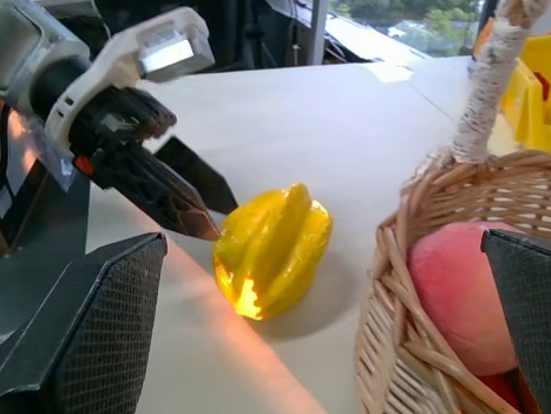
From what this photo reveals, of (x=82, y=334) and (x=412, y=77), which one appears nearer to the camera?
(x=82, y=334)

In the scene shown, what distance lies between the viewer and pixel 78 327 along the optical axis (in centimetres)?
6.3

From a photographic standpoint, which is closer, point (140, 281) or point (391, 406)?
point (140, 281)

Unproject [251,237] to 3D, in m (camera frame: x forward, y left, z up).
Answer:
(0.280, 0.014, -0.018)

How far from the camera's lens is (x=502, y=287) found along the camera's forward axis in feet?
0.309

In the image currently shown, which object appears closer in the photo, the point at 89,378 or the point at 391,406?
the point at 89,378

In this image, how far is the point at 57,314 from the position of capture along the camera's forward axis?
2.55 inches

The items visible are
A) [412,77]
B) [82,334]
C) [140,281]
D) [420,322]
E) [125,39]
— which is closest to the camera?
[82,334]

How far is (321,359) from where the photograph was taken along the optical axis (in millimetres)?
269

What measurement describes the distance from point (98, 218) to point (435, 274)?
0.278 metres

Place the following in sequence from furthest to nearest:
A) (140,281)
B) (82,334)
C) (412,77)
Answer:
(412,77)
(140,281)
(82,334)

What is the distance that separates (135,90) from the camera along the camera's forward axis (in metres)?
0.278

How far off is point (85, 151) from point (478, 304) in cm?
22.4

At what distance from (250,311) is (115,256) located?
203 millimetres

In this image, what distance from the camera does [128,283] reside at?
0.260ft

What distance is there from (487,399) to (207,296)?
0.197 metres

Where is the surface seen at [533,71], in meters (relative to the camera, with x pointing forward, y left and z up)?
(0.563, -0.316, 0.166)

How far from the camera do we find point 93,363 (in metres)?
0.065

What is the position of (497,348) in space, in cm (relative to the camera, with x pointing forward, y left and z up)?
(18.0, -8.8, -5.6)

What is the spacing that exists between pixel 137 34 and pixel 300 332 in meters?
0.198

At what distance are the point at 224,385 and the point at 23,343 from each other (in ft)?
0.692

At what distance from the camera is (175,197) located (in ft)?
0.895

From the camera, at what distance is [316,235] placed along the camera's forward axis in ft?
0.963
